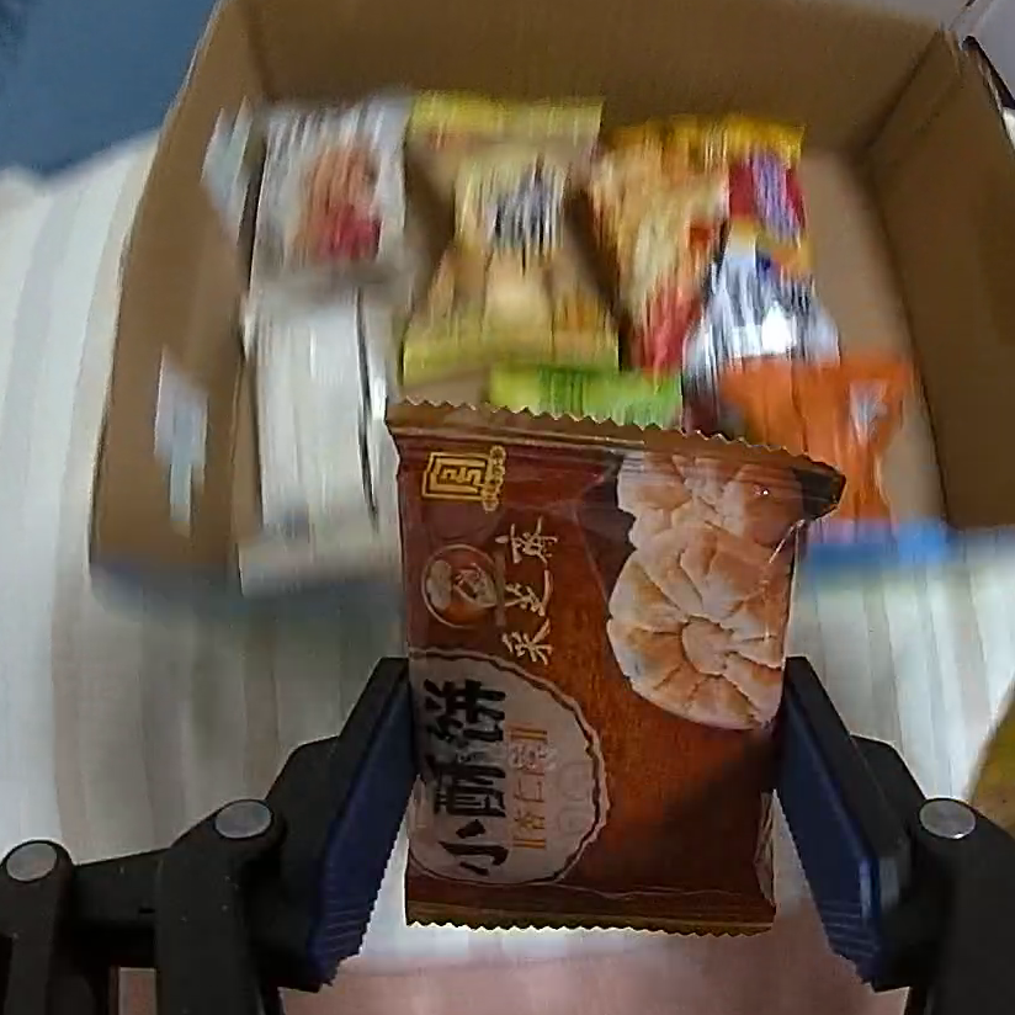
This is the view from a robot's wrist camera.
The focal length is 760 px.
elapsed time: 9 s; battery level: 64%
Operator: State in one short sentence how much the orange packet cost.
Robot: I can't tell its price from the photo.
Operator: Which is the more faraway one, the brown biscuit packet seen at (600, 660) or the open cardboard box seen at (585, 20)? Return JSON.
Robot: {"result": "open cardboard box"}
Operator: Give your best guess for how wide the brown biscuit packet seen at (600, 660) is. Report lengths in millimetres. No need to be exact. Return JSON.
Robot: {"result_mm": 51}
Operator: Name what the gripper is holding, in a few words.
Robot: a brown snack packet
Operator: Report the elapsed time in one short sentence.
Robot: The elapsed time is 9 s.
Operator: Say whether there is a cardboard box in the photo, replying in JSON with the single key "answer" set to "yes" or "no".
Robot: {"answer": "yes"}
